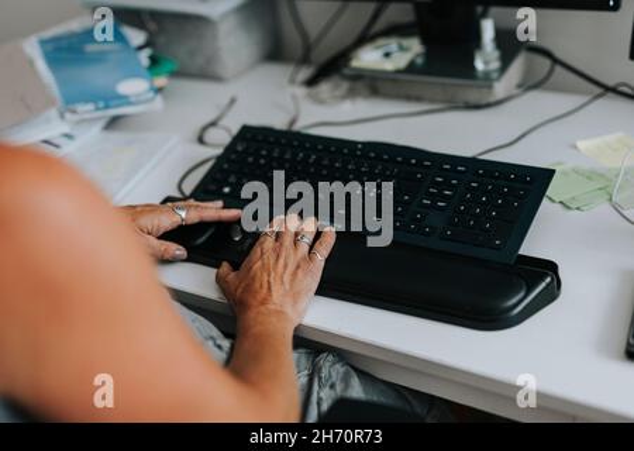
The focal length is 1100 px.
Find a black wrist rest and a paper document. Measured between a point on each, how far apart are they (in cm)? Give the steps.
Black wrist rest: pixel (407, 278), depth ≈ 131.4 cm
Paper document: pixel (120, 159), depth ≈ 165.3 cm
Gap across the image ≈ 43.5 cm
Depth gap = 165.3 - 131.4 = 33.9 cm
Distance = √(gap across the image² + depth gap²) = √(43.5² + 33.9²) = 55.1 cm
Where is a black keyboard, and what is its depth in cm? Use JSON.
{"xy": [417, 189], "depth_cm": 141.7}
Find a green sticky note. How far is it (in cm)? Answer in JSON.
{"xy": [571, 185], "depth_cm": 146.0}
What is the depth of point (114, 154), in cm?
167.6
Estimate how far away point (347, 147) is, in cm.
151.0
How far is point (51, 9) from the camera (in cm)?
210.3
